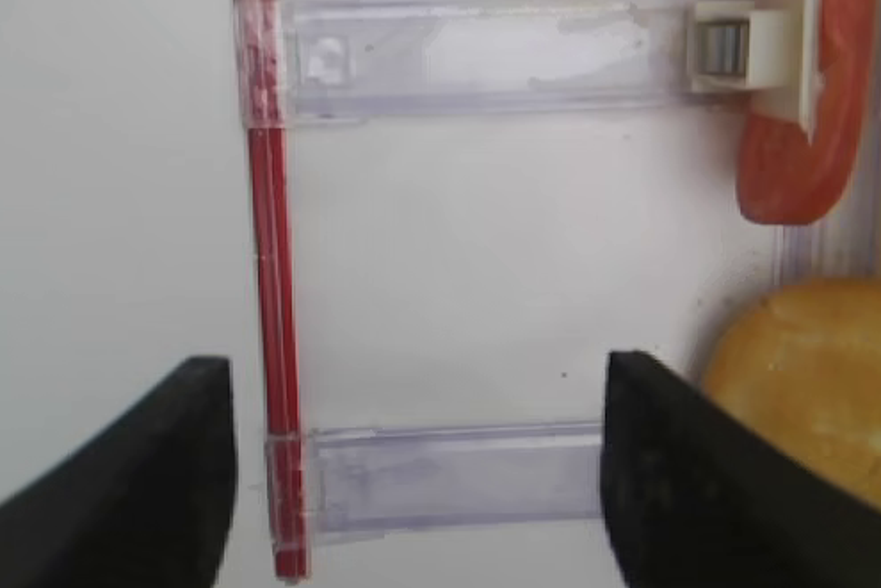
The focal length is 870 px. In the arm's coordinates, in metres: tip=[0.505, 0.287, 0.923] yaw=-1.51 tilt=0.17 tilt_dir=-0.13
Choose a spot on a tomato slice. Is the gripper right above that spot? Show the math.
Tomato slice: pixel (794, 177)
Where the gripper would land: (397, 202)
Error right in the image ≈ 0.101 m
Error up in the image ≈ 0.015 m
Image right, in the arm's axes = (cos(yaw), sin(yaw)) = (cos(-1.51), sin(-1.51)) = (0.061, -0.998)
Image up, in the arm's axes = (-sin(yaw), cos(yaw)) = (0.998, 0.061)
Move = error right * image right + error up * image up = 0.101 * (0.061, -0.998) + 0.015 * (0.998, 0.061) = (0.021, -0.100) m
New position = tip + move = (0.505, 0.287) + (0.021, -0.100) = (0.526, 0.187) m
Length of the move = sqrt(0.021^2 + (-0.100)^2) = 0.102 m
Lined up (within 0.02 m)? 0.102 >= 0.02, so no
